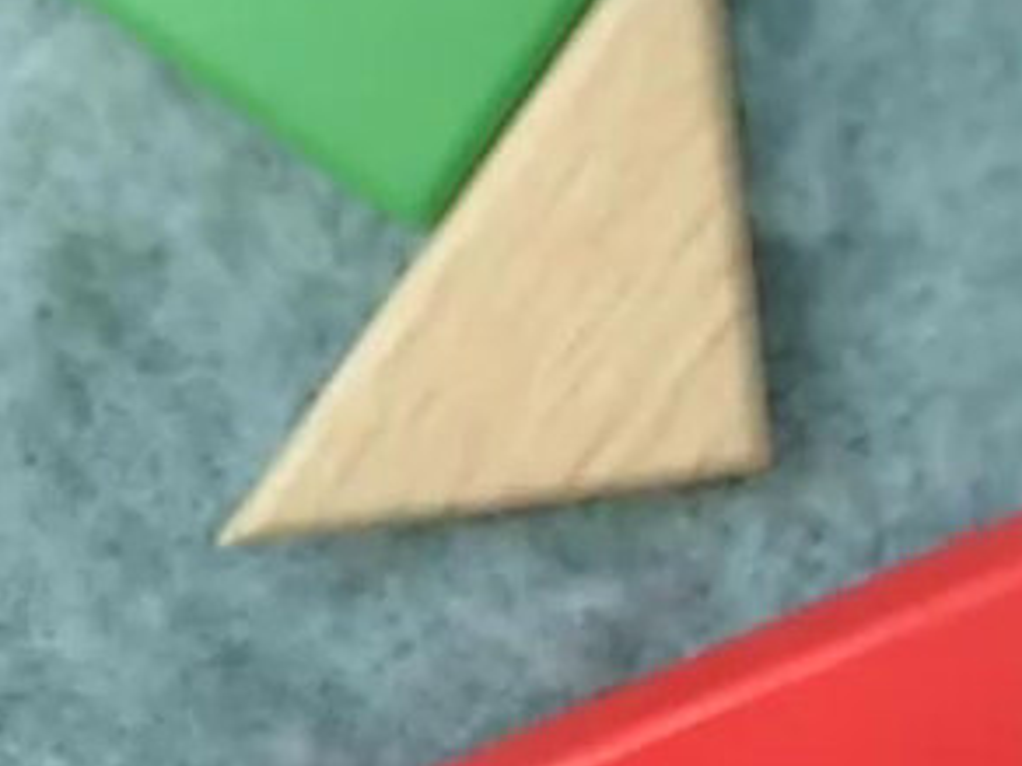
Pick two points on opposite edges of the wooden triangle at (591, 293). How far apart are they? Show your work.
Physical span ≈ 2.3 cm
Opposite edges: (455, 197), (767, 417)
Span in the image = sqrt((767 - 455)^2 + (417 - 197)^2) = 382 px
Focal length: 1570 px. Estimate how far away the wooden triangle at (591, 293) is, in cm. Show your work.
Depth = focal length * physical span / span in the image = 1570 * 2.3 / 382 = 9.5 cm
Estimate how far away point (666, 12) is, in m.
0.088
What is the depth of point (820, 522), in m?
0.105
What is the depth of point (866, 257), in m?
0.099
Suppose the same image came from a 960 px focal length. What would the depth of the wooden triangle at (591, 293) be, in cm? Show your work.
Depth = focal length * physical span / span in the image = 960 * 2.3 / 382 = 5.8 cm
